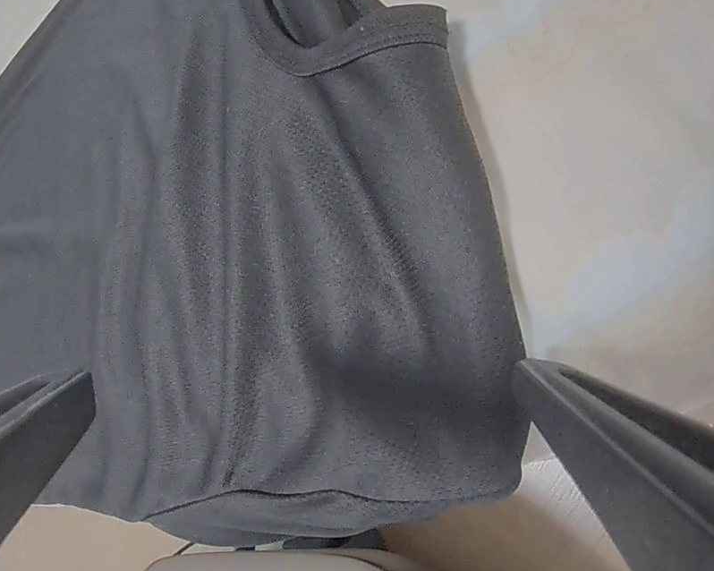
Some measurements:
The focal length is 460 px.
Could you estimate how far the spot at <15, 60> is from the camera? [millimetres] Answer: Depth: 355 mm.
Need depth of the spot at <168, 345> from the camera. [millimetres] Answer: 174 mm or so.
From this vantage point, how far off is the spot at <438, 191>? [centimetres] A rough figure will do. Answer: 12 cm from the camera.
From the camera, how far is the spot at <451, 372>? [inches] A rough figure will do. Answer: About 5 in.
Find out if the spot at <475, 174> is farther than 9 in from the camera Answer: No.
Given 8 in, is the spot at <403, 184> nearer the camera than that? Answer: Yes.
